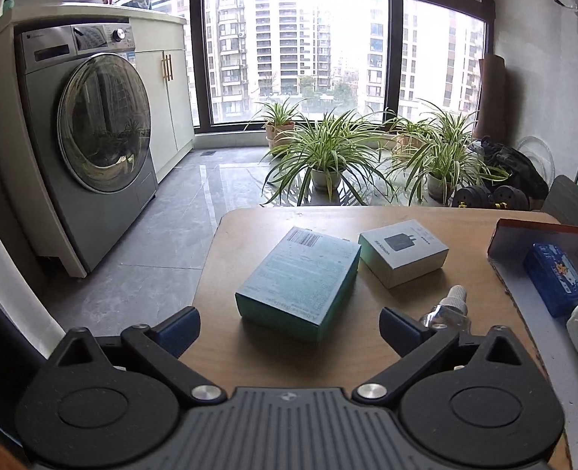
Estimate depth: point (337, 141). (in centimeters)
102.8cm
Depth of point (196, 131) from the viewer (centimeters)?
171.3cm
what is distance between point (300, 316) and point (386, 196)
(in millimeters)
1010mm
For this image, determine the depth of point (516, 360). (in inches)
2.3in
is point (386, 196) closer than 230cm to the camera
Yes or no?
yes
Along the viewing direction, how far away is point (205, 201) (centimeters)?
116.0cm
